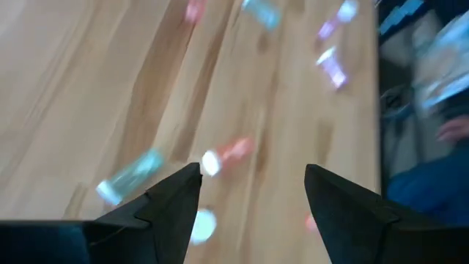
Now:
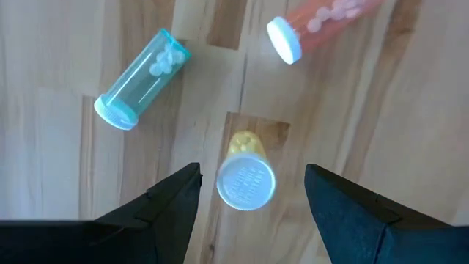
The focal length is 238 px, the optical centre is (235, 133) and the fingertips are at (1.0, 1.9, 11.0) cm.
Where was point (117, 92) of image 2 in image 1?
[112, 183]
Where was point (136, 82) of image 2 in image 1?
[126, 178]
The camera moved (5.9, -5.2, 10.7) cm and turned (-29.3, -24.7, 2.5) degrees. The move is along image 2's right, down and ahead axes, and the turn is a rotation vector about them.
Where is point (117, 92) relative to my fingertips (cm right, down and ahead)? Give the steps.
Same point in image 1: (112, 183)
Lens distortion: small
Without the rotation = (112, 183) rotated by (29.3, 24.7, -2.5) degrees = (224, 60)
Shift in x = 224 − 117 = 107 px
Pixels from centre = 224 − 235 = -11 px
Depth = (focal length × move right − pixels from centre × move ahead) / shift = (238 × 5.9 − (-11) × 10.7) / 107 = (1404.2 − (-117.7)) / 107 = 1521.9 / 107 = 14.2 cm
Right of the camera = (x − centre x) × depth / focal length = (117 − 235) × 14.2 / 238 = -7.0 cm
Down from the camera = (y − centre y) × depth / focal length = (92 − 133) × 14.2 / 238 = -2.4 cm
Offset = (right, down, depth) − fingertips = (-7.0, -2.4, 14.2) − (1.0, 1.9, 11.0) = (-8.0, -4.3, 3.2) cm
Would closing now pinch that exact spot? no
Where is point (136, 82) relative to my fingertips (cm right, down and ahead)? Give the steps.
Same point in image 1: (126, 178)
Lens distortion: small
Without the rotation = (126, 178) rotated by (29.3, 24.7, -2.5) degrees = (235, 55)
Shift in x = 235 − 136 = 99 px
Pixels from centre = 235 − 235 = 0 px
Depth = (focal length × move right − pixels from centre × move ahead) / shift = (238 × 5.9 − 0 × 10.7) / 99 = (1404.2 − 0) / 99 = 1404.2 / 99 = 14.2 cm
Right of the camera = (x − centre x) × depth / focal length = (136 − 235) × 14.2 / 238 = -5.9 cm
Down from the camera = (y − centre y) × depth / focal length = (82 − 133) × 14.2 / 238 = -3.0 cm
Offset = (right, down, depth) − fingertips = (-5.9, -3.0, 14.2) − (1.0, 1.9, 11.0) = (-6.9, -4.9, 3.2) cm
Would closing now pinch that exact spot? no
